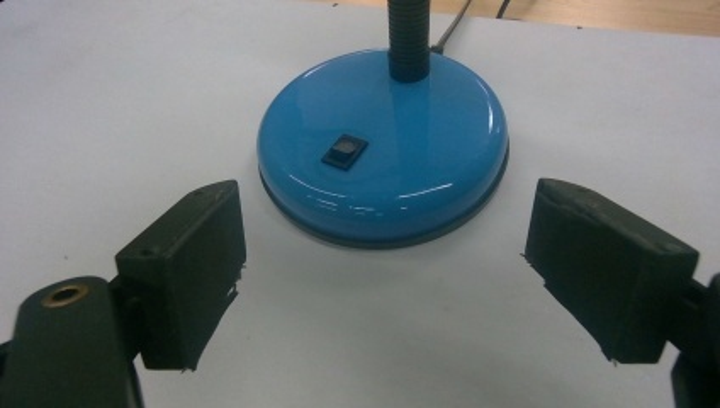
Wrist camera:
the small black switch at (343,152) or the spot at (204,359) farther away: small black switch at (343,152)
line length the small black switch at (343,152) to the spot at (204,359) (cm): 11
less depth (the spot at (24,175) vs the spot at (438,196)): spot at (438,196)
